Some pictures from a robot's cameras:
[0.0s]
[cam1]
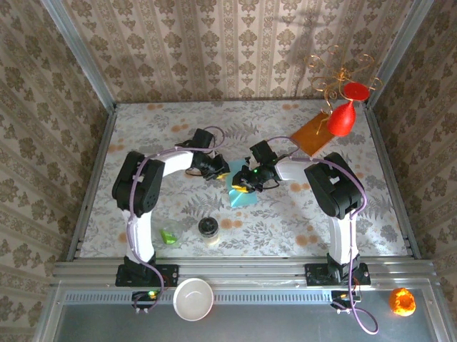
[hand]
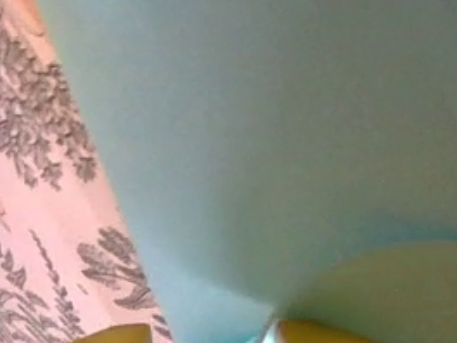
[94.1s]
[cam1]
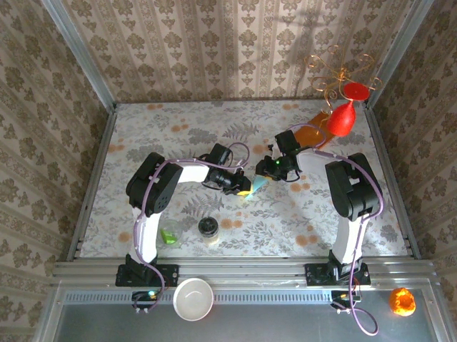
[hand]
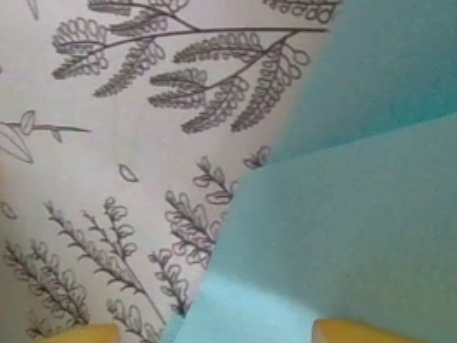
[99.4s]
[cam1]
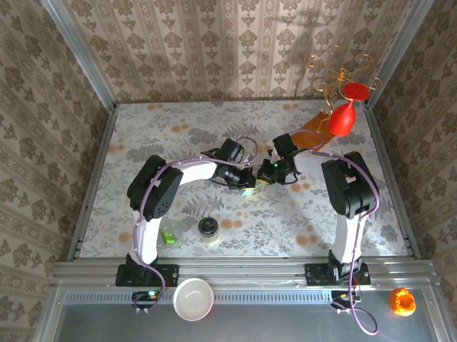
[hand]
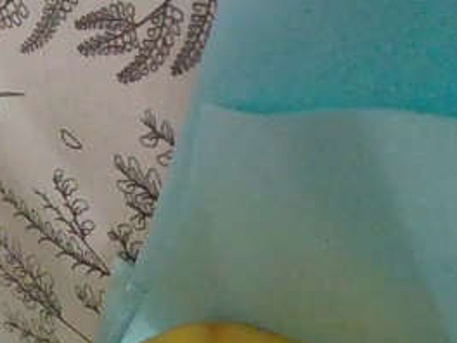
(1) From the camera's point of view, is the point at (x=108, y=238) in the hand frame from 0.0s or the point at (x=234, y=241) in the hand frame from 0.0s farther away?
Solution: point at (x=108, y=238) in the hand frame from 0.0s
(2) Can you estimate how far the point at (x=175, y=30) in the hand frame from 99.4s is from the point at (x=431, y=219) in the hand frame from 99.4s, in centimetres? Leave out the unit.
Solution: 3.5
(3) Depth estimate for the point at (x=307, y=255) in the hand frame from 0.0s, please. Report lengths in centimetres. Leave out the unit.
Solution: 8.4
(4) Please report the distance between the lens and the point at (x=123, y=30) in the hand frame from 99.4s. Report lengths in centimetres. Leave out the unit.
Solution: 8.2
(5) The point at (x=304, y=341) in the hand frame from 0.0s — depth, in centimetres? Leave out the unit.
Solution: 8.6
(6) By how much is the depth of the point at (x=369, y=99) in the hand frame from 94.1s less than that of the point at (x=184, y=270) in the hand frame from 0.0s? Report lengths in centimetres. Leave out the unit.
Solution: 2.3
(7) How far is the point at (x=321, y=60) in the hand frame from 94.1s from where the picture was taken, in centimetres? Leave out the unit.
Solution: 8.9
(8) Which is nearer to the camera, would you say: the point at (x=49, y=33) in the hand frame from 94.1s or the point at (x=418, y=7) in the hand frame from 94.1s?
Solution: point at (x=418, y=7) in the hand frame from 94.1s
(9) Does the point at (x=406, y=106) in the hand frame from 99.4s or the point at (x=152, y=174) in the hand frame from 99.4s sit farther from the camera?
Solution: point at (x=152, y=174) in the hand frame from 99.4s
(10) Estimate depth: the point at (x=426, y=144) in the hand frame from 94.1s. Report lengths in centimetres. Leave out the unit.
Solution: 8.4
